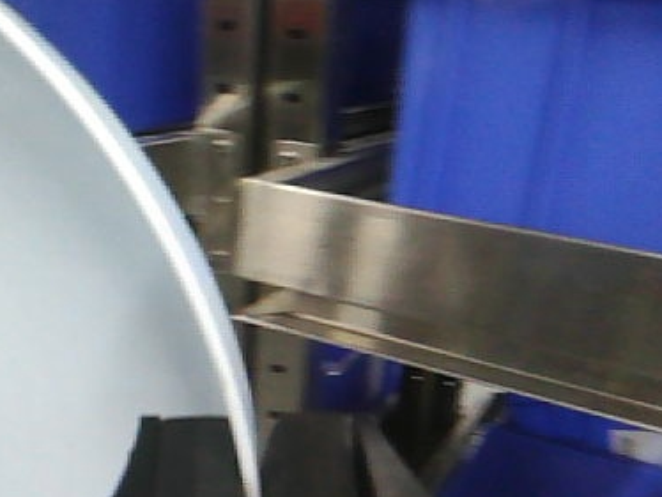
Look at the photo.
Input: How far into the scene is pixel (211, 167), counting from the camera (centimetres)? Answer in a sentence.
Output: The range from the camera to pixel (211, 167) is 73.2cm.
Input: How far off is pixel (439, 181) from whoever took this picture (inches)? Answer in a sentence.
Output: The depth of pixel (439, 181) is 21.8in.
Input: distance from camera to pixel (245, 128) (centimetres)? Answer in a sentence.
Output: Seen from the camera, pixel (245, 128) lies at a depth of 70.1cm.
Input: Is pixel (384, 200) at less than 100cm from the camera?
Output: yep
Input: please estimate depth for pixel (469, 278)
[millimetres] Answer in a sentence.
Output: Pixel (469, 278) is at a depth of 539mm.
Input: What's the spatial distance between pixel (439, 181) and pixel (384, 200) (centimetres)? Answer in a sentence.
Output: The distance from pixel (439, 181) to pixel (384, 200) is 5.9cm.
